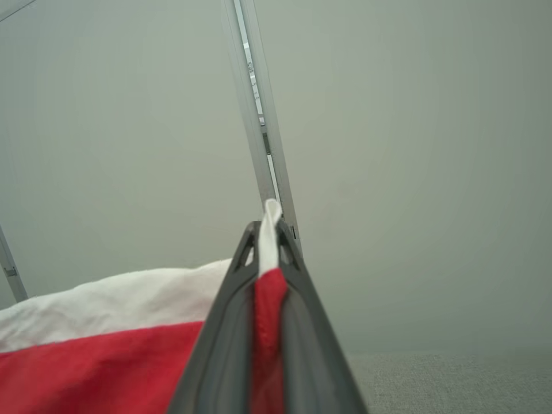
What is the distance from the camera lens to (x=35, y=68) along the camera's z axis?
74.0 centimetres

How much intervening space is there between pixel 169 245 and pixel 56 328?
68.9cm

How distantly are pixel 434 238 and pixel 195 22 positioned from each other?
720mm

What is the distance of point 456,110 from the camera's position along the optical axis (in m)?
0.574

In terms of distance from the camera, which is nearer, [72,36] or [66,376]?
[66,376]

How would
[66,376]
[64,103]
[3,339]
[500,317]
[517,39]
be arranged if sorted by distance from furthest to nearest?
1. [64,103]
2. [500,317]
3. [517,39]
4. [3,339]
5. [66,376]

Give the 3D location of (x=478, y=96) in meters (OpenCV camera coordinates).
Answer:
(0.390, -0.214, 0.561)

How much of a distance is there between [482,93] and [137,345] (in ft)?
2.277

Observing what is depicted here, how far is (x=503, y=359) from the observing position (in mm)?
374

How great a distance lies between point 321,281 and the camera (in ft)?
2.356

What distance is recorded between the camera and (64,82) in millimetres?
732

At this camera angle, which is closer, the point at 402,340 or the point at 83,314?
the point at 83,314

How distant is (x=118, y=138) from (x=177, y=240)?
32.1 cm

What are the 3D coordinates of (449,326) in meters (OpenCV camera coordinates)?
(0.400, 0.276, 0.673)

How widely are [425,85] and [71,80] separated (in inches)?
34.37

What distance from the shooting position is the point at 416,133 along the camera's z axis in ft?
1.966

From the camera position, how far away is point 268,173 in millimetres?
680

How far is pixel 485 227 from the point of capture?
60.9cm

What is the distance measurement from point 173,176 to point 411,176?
566mm

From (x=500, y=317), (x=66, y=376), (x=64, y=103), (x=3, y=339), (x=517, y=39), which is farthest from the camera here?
(x=64, y=103)

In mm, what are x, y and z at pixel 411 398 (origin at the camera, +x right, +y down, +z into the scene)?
(157, 222, 334)

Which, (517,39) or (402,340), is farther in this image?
(402,340)

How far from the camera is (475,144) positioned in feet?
1.904
